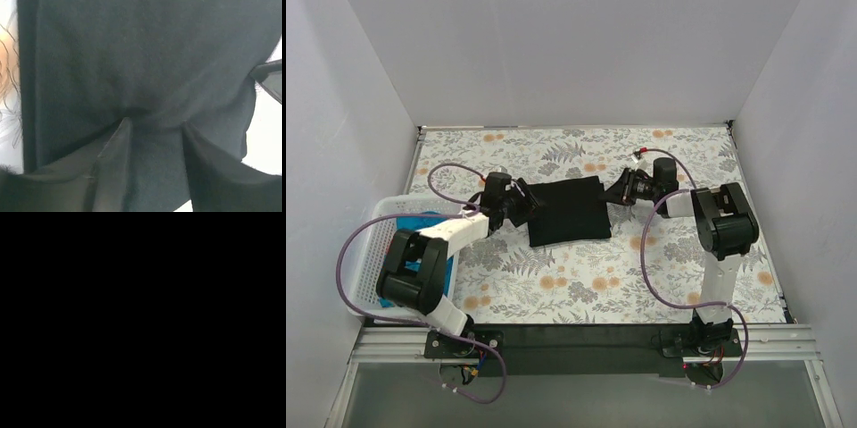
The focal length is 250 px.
**Question:** How far apart, point to point, are the black cloth at [148, 68] and the surface at [183, 14]? I need it in centimetres. A rough figure will do.
**Answer:** About 4 centimetres

**Question:** distance the surface at [57, 15] and the surface at [130, 44]
I need it in centimetres. A rough figure will do.
**Answer:** About 4 centimetres

**Question:** Find the depth of the black cloth at [148, 68]. I need it in centimetres. A rough figure will do.
**Answer:** About 15 centimetres

**Question:** How far does the camera sit from the surface at [212, 48]? I need it in centimetres. A rough figure will do.
**Answer:** About 19 centimetres

**Question:** Please report the distance between the lens and the surface at [166, 66]. I need it in centimetres. A rough figure will do.
**Answer:** About 16 centimetres

**Question:** distance camera the surface at [183, 14]
I need it in centimetres. A rough figure will do.
**Answer:** About 16 centimetres

**Question:** What depth does the camera see the surface at [130, 44] at? I need it in centimetres. A rough figure will do.
**Answer:** About 14 centimetres

